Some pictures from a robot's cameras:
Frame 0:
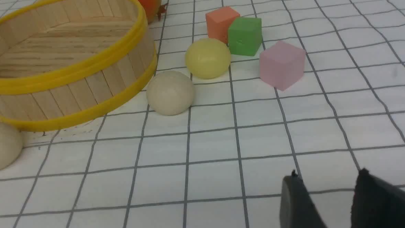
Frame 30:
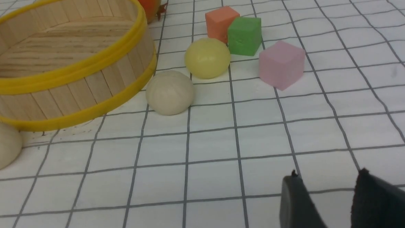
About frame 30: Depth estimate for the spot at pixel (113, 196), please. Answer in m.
0.268 metres
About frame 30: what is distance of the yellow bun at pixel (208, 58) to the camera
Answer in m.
0.361 metres
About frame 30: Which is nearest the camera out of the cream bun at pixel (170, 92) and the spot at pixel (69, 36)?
The cream bun at pixel (170, 92)
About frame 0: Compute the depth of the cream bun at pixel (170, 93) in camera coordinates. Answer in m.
0.325 metres
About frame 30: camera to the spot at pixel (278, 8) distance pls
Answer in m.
0.485 metres
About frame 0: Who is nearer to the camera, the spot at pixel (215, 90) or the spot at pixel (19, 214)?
The spot at pixel (19, 214)
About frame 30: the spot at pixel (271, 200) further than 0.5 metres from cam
No
